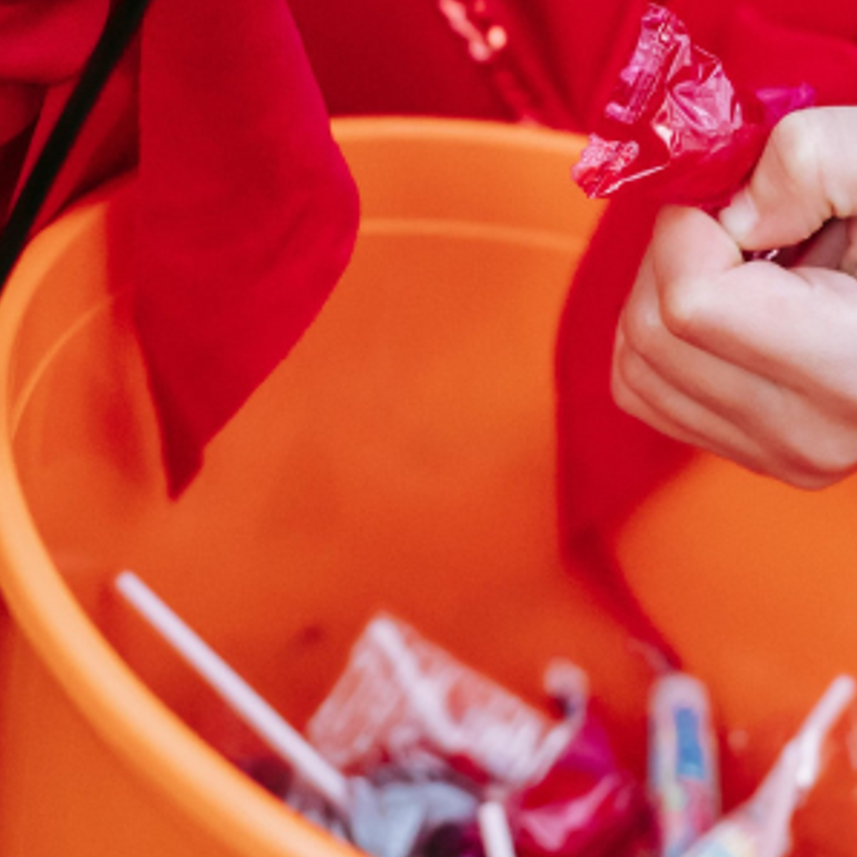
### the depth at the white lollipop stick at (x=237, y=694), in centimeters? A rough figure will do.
33cm

